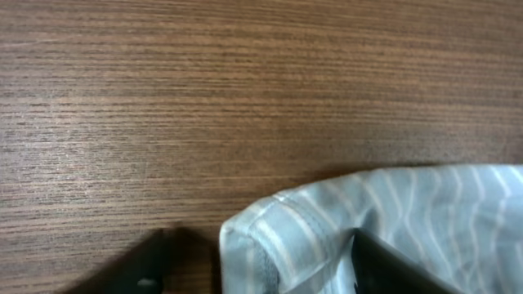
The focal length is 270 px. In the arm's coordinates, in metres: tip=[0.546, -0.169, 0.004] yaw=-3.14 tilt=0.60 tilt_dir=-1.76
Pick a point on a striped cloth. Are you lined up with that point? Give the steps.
Striped cloth: pixel (442, 211)
Going straight down, the gripper lands at: (259, 241)
Gap right in the picture ≈ 0.079 m
Gap up in the picture ≈ 0.010 m
Picture right, in the arm's axes = (cos(yaw), sin(yaw)) = (cos(-3.14), sin(-3.14)) = (-1.000, -0.002)
Picture up, in the arm's axes = (-sin(yaw), cos(yaw)) = (0.002, -1.000)
Move = gap right × picture right + gap up × picture up = 0.079 × (-1.000, -0.002) + 0.010 × (0.002, -1.000) = (-0.079, -0.010) m
Goal = tip + move = (0.546, -0.169) + (-0.079, -0.010) = (0.467, -0.179) m
Length of the move = √((-0.079)² + (-0.010)²) = 0.080 m
Lined up (within 0.02 m)? 0.080 ≥ 0.02, so no
